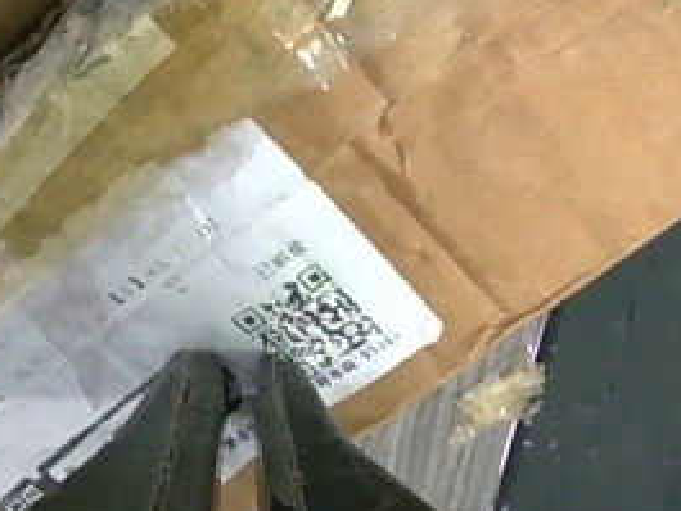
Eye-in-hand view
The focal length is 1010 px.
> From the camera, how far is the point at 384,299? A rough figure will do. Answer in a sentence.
Looking through the camera, the point at 384,299 is about 5 in away.
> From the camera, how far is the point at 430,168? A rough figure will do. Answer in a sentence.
Looking through the camera, the point at 430,168 is about 5 in away.
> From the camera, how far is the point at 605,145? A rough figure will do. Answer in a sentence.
Looking through the camera, the point at 605,145 is about 5 in away.
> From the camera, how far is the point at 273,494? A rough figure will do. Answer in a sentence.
Looking through the camera, the point at 273,494 is about 4 in away.
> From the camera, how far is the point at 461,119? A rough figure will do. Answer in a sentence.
Looking through the camera, the point at 461,119 is about 5 in away.
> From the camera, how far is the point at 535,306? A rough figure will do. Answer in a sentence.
Looking through the camera, the point at 535,306 is about 6 in away.
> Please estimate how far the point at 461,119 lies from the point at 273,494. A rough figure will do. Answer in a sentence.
The real-world distance between the point at 461,119 and the point at 273,494 is approximately 2 in.
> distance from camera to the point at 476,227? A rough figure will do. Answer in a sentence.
The point at 476,227 lies at roughly 5 in from the camera.
